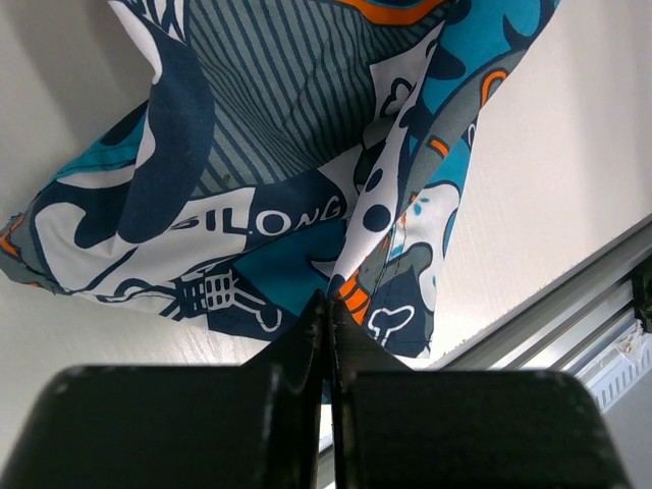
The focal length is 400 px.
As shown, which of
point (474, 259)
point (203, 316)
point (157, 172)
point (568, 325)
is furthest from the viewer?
point (568, 325)

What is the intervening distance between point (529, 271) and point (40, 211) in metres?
0.301

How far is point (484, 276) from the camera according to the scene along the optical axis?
0.278 metres

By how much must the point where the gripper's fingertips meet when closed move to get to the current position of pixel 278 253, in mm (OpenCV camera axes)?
(-23, -15, 45)

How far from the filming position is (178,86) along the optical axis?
0.503 ft

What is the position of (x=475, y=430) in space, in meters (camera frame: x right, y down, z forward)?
(0.012, 0.015, 0.032)

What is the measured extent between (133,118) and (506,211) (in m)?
0.237

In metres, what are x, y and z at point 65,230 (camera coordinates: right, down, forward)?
(-0.104, -0.006, 0.156)

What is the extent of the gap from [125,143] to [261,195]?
58mm

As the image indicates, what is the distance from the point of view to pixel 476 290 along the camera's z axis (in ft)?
0.905

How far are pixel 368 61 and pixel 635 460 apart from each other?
47.4 cm

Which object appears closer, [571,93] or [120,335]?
[120,335]

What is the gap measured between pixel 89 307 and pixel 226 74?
117 mm

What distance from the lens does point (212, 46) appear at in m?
0.171

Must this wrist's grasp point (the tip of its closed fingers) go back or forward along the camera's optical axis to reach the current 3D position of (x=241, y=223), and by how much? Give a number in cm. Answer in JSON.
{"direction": "forward", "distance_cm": 3.0}

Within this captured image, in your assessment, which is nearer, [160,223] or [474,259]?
[160,223]

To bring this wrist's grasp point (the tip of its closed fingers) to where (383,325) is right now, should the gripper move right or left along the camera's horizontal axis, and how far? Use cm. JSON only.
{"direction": "right", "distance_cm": 2.9}

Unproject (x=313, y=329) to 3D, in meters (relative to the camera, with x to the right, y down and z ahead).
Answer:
(-0.004, 0.021, 0.102)

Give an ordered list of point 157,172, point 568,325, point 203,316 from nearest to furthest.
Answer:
point 157,172 < point 203,316 < point 568,325

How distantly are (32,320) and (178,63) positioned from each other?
119 mm

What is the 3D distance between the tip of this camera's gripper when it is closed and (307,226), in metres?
0.056

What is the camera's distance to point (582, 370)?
13.57 inches

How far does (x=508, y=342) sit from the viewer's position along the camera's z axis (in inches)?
11.88

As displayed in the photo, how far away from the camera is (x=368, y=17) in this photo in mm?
200

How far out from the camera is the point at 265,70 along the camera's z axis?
0.185 metres

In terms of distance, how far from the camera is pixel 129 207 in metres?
0.160
